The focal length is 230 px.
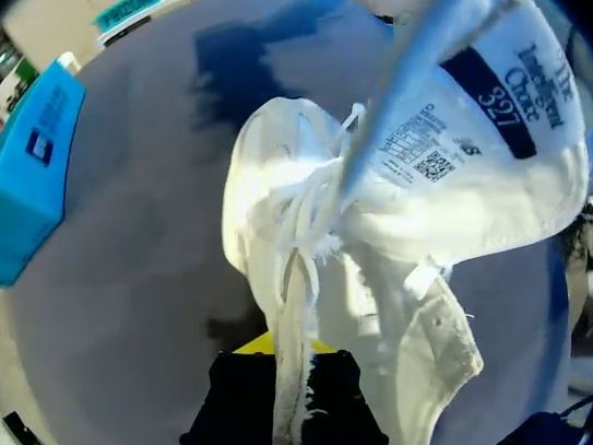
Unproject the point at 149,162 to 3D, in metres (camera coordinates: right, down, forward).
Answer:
(-0.162, -0.070, 0.213)

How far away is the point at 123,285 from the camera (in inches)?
6.83

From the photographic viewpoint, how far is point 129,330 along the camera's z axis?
161 millimetres

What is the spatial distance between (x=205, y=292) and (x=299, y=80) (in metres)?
0.252

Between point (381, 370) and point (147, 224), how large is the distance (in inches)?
9.76

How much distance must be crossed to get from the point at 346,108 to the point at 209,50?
0.830 feet

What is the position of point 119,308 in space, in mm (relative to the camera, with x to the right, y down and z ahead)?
(-175, 82, 167)

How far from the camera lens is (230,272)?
0.582 feet

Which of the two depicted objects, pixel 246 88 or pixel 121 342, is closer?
pixel 121 342

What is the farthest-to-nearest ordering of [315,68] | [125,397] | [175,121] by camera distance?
[315,68] → [175,121] → [125,397]

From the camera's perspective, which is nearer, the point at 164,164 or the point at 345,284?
the point at 345,284

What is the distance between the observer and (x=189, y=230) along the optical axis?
0.620ft

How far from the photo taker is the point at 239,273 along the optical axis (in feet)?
0.581

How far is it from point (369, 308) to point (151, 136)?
0.968 feet

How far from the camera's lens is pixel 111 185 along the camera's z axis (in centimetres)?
20.7

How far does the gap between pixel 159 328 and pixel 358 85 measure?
335 millimetres

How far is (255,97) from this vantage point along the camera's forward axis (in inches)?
9.20

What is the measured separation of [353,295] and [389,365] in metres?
0.069

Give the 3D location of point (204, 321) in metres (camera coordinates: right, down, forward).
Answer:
(-0.075, 0.081, 0.166)

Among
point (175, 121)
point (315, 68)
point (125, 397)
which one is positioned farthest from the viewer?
point (315, 68)

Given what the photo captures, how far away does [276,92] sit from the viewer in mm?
236

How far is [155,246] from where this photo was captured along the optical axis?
185mm

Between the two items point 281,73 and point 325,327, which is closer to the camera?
point 325,327
